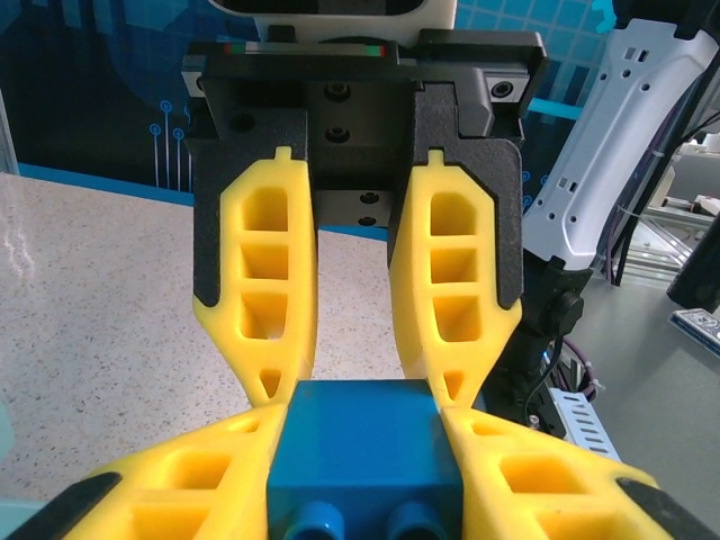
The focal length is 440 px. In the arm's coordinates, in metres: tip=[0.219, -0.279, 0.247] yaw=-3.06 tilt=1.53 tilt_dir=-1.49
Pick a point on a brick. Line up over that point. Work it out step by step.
Brick: pixel (366, 450)
Going straight down, the gripper lands at: (365, 430)
Error right in the picture ≈ -0.002 m
Error up in the picture ≈ -0.014 m
Picture right, in the arm's axes = (cos(yaw), sin(yaw)) = (cos(-3.06), sin(-3.06)) = (-0.997, -0.082)
Picture up, in the arm's axes = (-sin(yaw), cos(yaw)) = (0.082, -0.997)
Move = error right · picture right + error up · picture up = -0.002 · (-0.997, -0.082) + (-0.014) · (0.082, -0.997) = (0.001, 0.014) m
Goal = tip + move = (0.219, -0.279) + (0.001, 0.014) = (0.220, -0.265) m
Length of the move = √(0.001² + 0.014²) = 0.014 m
Lined up before moving (within 0.02 m)? 0.014 < 0.02, so yes
